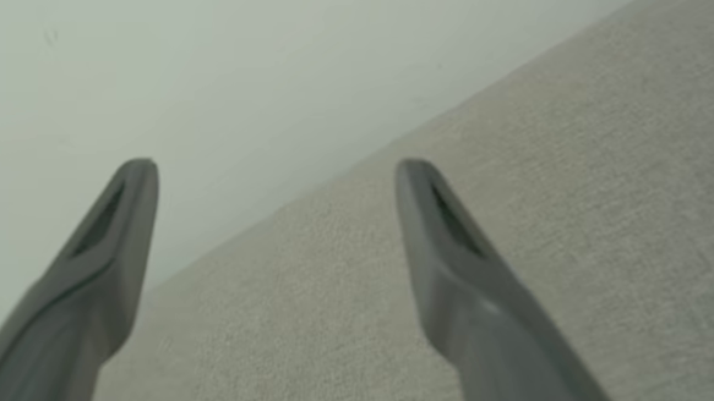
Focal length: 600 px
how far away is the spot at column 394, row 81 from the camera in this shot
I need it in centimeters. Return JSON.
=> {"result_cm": 62.6}
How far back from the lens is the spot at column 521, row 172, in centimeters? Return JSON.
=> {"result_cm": 34.5}
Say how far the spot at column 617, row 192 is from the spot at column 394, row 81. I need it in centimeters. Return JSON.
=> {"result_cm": 36.3}
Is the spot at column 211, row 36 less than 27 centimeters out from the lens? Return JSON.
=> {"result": false}
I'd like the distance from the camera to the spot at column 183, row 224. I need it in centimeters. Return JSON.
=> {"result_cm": 75.2}
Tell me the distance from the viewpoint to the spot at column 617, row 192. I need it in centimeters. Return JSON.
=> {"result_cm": 29.3}
